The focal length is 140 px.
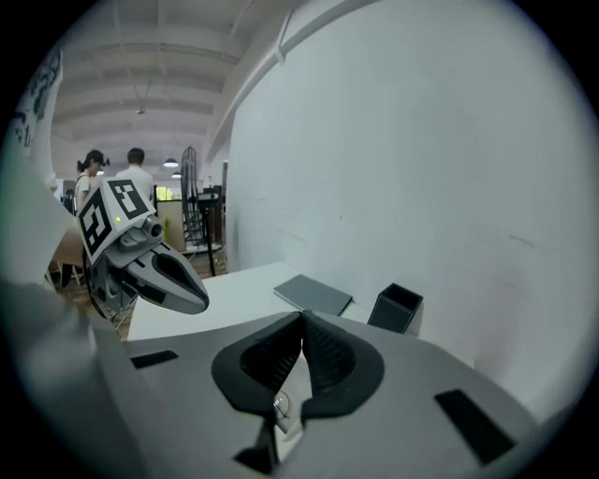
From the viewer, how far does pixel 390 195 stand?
329 mm

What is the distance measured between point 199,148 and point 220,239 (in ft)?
12.05

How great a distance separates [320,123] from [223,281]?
28.11 inches

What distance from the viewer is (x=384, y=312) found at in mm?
280

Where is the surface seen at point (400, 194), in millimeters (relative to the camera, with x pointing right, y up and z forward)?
(254, 114, 310)

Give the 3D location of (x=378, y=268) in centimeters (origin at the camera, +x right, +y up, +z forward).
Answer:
(22.3, -8.5, 37.2)

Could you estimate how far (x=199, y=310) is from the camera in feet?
0.47

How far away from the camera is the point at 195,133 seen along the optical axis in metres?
3.19

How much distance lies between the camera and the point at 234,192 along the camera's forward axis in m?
1.33

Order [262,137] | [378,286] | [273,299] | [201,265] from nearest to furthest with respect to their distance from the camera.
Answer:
1. [378,286]
2. [273,299]
3. [262,137]
4. [201,265]

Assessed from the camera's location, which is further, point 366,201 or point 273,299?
point 273,299

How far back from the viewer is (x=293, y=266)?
670 millimetres

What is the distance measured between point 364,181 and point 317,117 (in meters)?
0.36

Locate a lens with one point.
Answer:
(280, 405)

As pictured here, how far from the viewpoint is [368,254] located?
0.39m

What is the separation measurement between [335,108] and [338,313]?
0.69 metres

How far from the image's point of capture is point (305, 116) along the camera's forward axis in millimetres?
516

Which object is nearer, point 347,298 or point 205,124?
point 347,298
